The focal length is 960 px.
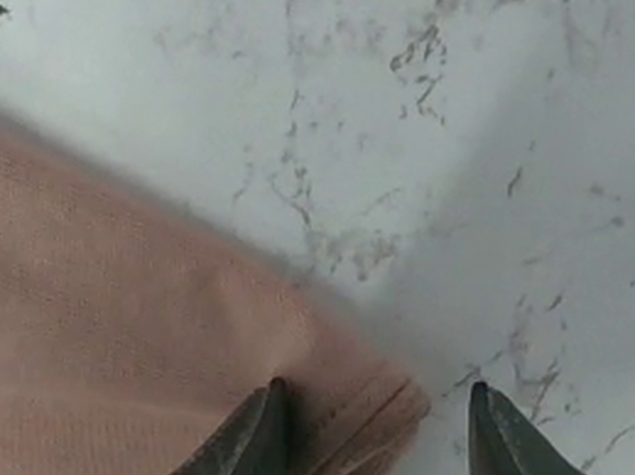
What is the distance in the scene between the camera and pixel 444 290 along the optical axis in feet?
0.498

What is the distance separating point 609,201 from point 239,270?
5.8 centimetres

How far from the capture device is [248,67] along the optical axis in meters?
0.142

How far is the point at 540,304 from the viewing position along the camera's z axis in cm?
15.2

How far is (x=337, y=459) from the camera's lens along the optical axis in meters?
0.157

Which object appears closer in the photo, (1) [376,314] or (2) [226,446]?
(2) [226,446]

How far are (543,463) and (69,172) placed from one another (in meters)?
0.081

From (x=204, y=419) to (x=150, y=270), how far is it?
1.03 inches

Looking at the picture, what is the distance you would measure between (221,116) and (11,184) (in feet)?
0.106

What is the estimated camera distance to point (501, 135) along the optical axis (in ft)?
0.473

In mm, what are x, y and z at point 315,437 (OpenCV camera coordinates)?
(0, 33, 156)

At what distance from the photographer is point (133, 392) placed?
15.4cm

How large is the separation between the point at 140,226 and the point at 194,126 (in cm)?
1.7

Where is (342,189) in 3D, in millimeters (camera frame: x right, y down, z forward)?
(4, -7, 147)

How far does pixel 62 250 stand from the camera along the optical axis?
14.7cm

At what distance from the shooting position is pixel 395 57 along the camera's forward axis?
5.55 inches

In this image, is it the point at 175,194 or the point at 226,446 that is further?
the point at 175,194

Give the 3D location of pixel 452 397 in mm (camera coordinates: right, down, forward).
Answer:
(23, 27, 157)

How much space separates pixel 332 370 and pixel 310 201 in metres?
0.027

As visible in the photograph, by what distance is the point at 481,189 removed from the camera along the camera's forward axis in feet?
0.481
